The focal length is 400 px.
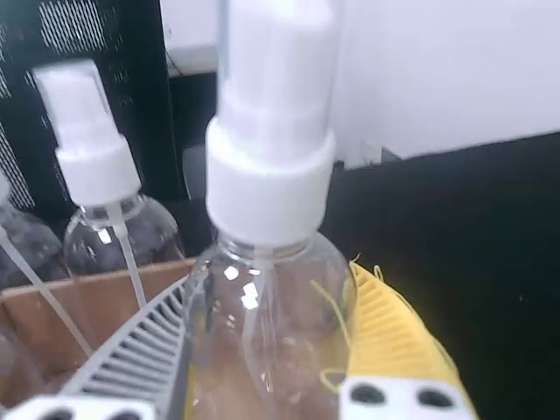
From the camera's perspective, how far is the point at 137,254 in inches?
5.73

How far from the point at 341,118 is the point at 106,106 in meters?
1.633

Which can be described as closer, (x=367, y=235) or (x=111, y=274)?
(x=111, y=274)

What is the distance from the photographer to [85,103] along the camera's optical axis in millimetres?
122

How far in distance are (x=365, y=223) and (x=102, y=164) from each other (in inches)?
9.96

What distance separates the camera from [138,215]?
0.144m

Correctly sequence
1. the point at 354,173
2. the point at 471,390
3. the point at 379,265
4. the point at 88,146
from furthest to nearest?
the point at 354,173, the point at 379,265, the point at 471,390, the point at 88,146

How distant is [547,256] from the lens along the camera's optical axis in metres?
0.283

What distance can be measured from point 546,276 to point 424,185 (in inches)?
6.04

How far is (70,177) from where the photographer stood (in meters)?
0.130

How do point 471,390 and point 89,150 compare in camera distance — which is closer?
point 89,150

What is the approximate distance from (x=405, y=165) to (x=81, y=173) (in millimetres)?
385

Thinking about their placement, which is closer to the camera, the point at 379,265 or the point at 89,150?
the point at 89,150

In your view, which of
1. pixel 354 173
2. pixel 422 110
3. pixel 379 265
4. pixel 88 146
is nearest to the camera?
pixel 88 146

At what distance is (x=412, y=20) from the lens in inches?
49.21

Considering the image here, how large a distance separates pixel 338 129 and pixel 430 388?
1.684 meters

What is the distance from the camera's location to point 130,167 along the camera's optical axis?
0.452ft

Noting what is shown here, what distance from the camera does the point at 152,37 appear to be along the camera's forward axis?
30.6 cm

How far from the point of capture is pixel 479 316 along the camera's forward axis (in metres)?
0.239

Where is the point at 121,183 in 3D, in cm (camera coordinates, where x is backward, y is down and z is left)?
(-13.5, -0.7, 5.0)

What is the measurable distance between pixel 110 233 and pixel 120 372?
66 mm

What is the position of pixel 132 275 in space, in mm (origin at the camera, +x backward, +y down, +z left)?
(-147, 26, 51)

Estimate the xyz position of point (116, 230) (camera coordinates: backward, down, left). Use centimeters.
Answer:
(-14.0, 0.9, 5.4)
